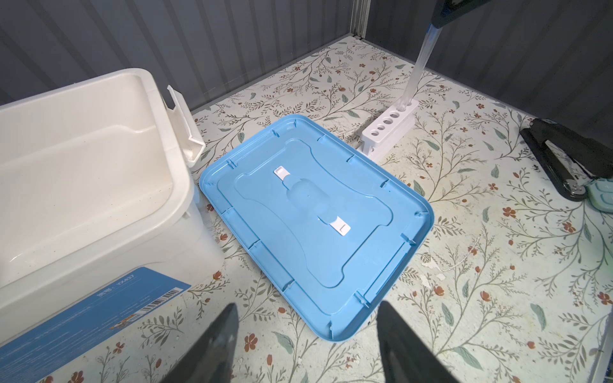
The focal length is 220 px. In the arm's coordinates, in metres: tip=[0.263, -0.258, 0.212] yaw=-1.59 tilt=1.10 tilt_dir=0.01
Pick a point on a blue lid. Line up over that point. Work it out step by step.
Blue lid: pixel (330, 225)
Spot straight below the gripper: (313, 343)
Error right in the image ≈ 0.031 m
Error up in the image ≈ 0.141 m
Image right, in the arm's axes = (cos(yaw), sin(yaw)) = (cos(-1.59), sin(-1.59)) = (-0.019, -1.000)
Image up, in the arm's axes = (-sin(yaw), cos(yaw)) = (1.000, -0.019)
Move = error right * image right + error up * image up = 0.031 * (-0.019, -1.000) + 0.141 * (1.000, -0.019) = (0.140, -0.034) m
Goal = tip + move = (0.263, -0.258) + (0.140, -0.034) = (0.403, -0.292) m
Distance to move = sqrt(0.140^2 + (-0.034)^2) = 0.144 m
Lined up before the move (within 0.02 m)? 0.144 >= 0.02, so no
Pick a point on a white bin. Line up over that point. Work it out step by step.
White bin: pixel (99, 210)
Spot straight below the gripper: (313, 343)
Error right in the image ≈ -0.337 m
Error up in the image ≈ 0.169 m
Image right, in the arm's axes = (cos(yaw), sin(yaw)) = (cos(-1.59), sin(-1.59)) = (-0.019, -1.000)
Image up, in the arm's axes = (-sin(yaw), cos(yaw)) = (1.000, -0.019)
Move = error right * image right + error up * image up = -0.337 * (-0.019, -1.000) + 0.169 * (1.000, -0.019) = (0.175, 0.334) m
Goal = tip + move = (0.263, -0.258) + (0.175, 0.334) = (0.438, 0.076) m
Distance to move = sqrt(0.175^2 + 0.334^2) = 0.377 m
Lined up before the move (within 0.02 m)? 0.377 >= 0.02, so no
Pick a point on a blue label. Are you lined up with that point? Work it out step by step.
Blue label: pixel (113, 307)
Spot straight below the gripper: (313, 343)
Error right in the image ≈ -0.194 m
Error up in the image ≈ 0.026 m
Image right, in the arm's axes = (cos(yaw), sin(yaw)) = (cos(-1.59), sin(-1.59)) = (-0.019, -1.000)
Image up, in the arm's axes = (-sin(yaw), cos(yaw)) = (1.000, -0.019)
Move = error right * image right + error up * image up = -0.194 * (-0.019, -1.000) + 0.026 * (1.000, -0.019) = (0.030, 0.194) m
Goal = tip + move = (0.263, -0.258) + (0.030, 0.194) = (0.293, -0.064) m
Distance to move = sqrt(0.030^2 + 0.194^2) = 0.196 m
Lined up (within 0.02 m)? 0.196 >= 0.02, so no
